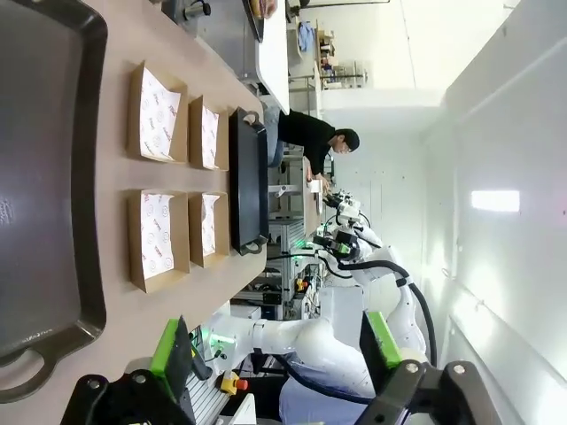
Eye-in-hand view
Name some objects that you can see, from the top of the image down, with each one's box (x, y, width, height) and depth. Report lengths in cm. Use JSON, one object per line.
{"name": "dark metal baking tray", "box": [0, 0, 107, 403], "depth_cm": 27.2}
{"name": "brown cardboard box", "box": [128, 61, 61, 103], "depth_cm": 53.7}
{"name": "brown cardboard box", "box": [188, 97, 41, 74], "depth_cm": 57.9}
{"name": "black rectangular tray", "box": [229, 108, 39, 147], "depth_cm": 93.8}
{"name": "brown cardboard box", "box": [128, 189, 62, 104], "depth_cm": 52.9}
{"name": "ceiling light", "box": [471, 190, 49, 22], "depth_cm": 226.2}
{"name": "brown cardboard box", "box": [189, 192, 41, 76], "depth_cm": 58.6}

